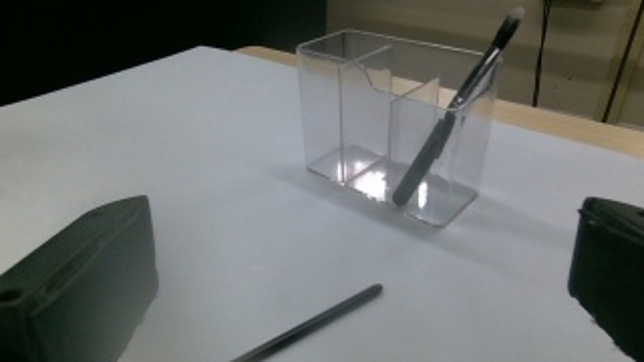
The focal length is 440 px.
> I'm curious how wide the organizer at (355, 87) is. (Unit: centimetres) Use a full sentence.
The span of the organizer at (355, 87) from edge to edge is 13.0cm.
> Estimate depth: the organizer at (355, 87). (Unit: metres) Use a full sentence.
The organizer at (355, 87) is at a depth of 0.281m.
